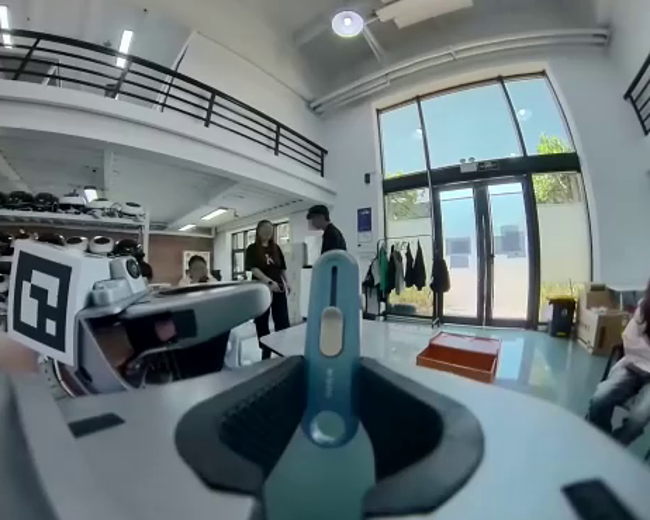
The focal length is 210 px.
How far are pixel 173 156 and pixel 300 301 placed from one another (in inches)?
133.28

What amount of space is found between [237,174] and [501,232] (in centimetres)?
411.9

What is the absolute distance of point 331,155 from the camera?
4.390 metres

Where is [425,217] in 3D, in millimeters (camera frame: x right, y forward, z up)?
(1789, 3503, 770)

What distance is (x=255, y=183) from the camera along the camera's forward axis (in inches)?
124.64

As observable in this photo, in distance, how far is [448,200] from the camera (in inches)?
128.41

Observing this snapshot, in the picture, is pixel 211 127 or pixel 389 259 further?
pixel 389 259

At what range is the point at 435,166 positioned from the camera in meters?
3.349

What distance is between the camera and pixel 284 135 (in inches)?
140.84

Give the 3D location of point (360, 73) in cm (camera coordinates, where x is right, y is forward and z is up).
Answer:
(73.1, 369.4, 407.3)

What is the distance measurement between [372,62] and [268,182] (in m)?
3.588

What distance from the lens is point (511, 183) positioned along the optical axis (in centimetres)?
255.9

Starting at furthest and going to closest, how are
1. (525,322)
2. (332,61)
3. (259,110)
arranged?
(332,61)
(259,110)
(525,322)

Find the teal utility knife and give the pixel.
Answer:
[327,364]

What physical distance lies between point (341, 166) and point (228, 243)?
4212 millimetres

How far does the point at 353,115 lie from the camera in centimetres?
400.7

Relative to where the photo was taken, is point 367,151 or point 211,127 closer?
point 211,127

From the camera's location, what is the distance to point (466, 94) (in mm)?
2845
